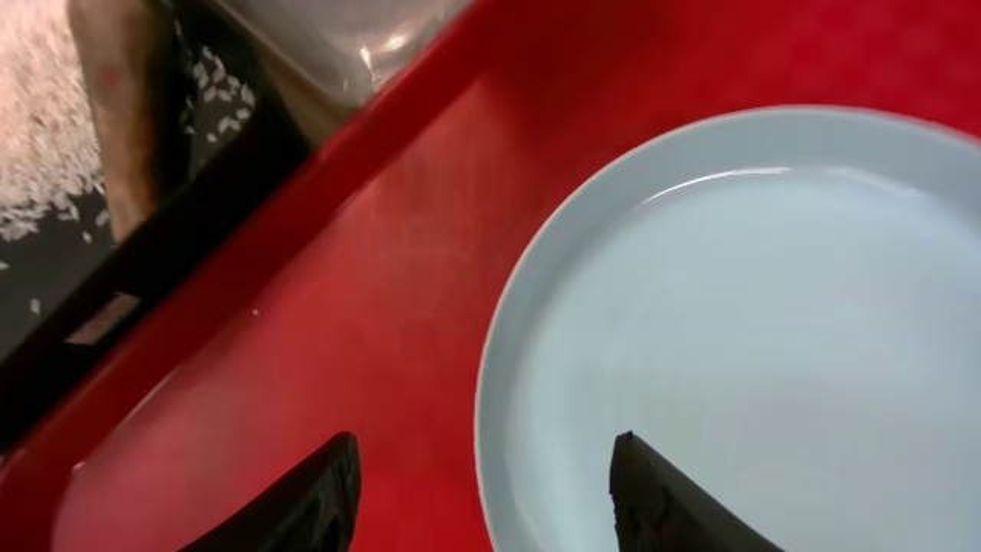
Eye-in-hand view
Prompt: gripper has to go left to reach the round light blue plate at [736, 308]?
Response: no

Prompt: How far is the round light blue plate at [736, 308] from me, looking through this camera? Give it in mm. Roughly is fine.
Response: 158 millimeters

